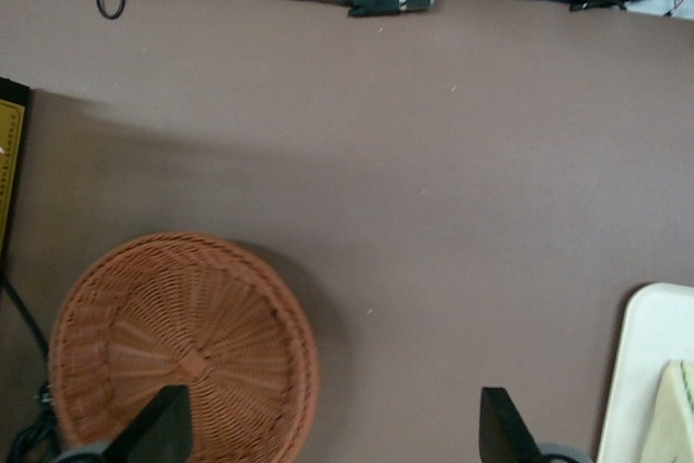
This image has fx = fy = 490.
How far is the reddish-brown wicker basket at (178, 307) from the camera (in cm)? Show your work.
Real span ≈ 28.9 cm
Edges: (73, 287), (301, 445)
Span in pixels = √((301 − 73)² + (445 − 287)²) = 277 px
Distance = focal length × real span ÷ span in pixels = 490 × 28.9 ÷ 277 = 51.1 cm
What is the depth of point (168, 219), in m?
0.56
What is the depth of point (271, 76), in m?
0.55
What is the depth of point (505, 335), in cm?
52.5
